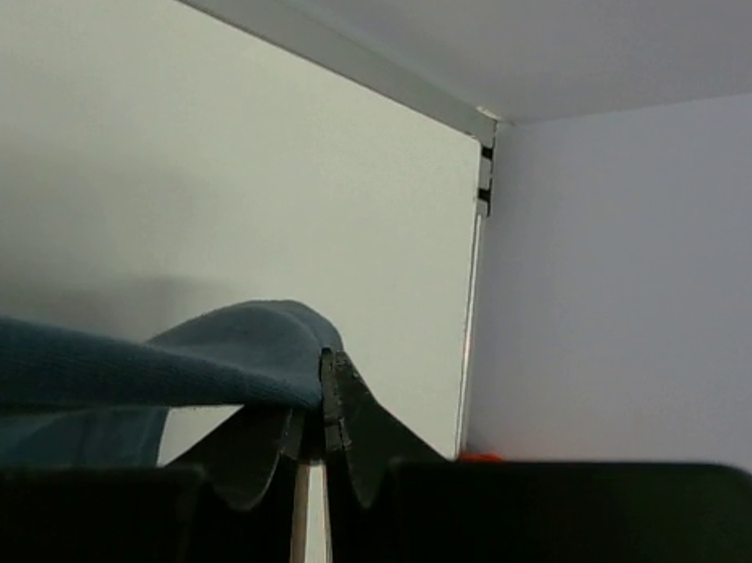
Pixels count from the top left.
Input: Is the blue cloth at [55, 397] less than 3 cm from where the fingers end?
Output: no
